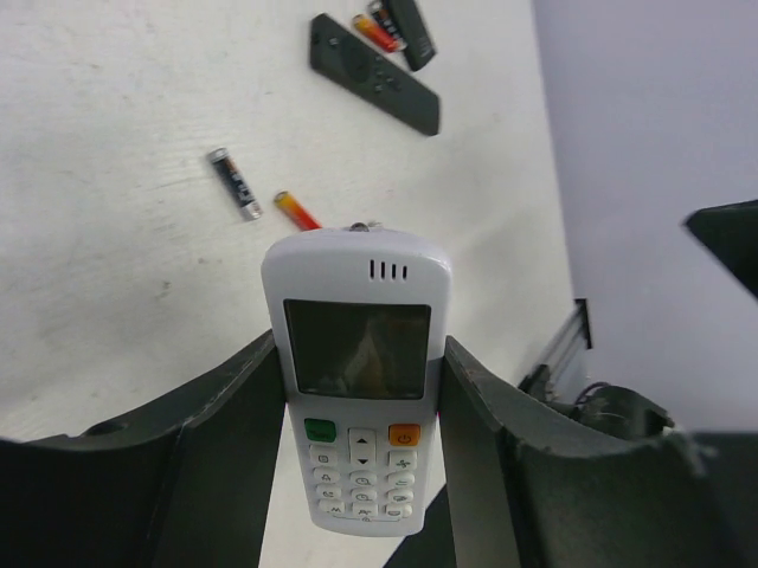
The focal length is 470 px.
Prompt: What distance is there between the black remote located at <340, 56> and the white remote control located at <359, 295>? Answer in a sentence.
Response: I get 0.265 m.

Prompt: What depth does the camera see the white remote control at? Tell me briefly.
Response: Somewhere near 0.114 m.

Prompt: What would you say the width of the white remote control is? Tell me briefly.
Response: About 0.043 m, judging by the image.

